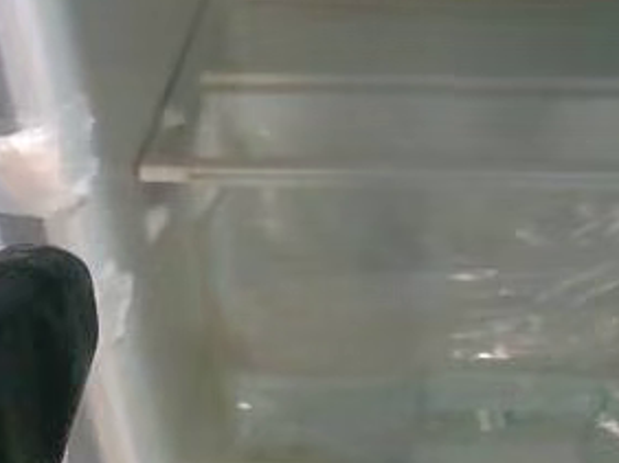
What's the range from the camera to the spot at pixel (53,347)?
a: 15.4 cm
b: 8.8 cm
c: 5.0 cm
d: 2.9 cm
b
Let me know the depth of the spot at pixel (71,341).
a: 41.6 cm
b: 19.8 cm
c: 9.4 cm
c
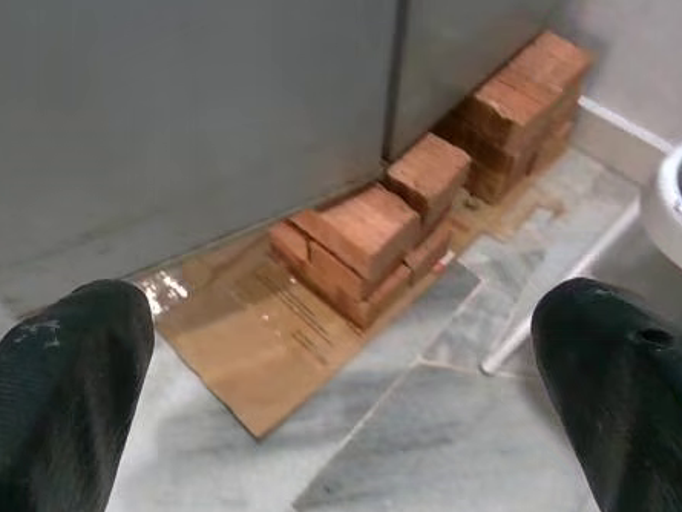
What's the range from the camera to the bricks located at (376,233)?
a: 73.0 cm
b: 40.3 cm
a
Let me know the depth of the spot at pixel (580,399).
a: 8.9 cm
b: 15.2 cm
a
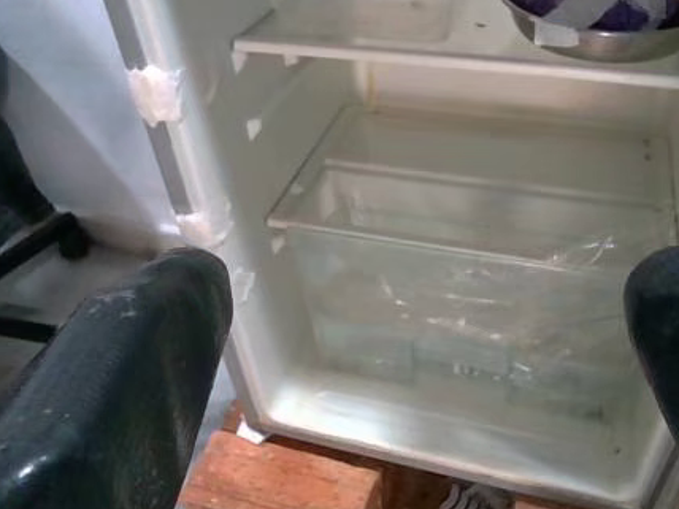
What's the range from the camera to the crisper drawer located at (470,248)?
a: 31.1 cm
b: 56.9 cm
b
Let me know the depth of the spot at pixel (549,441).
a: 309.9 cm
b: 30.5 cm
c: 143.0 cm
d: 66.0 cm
d
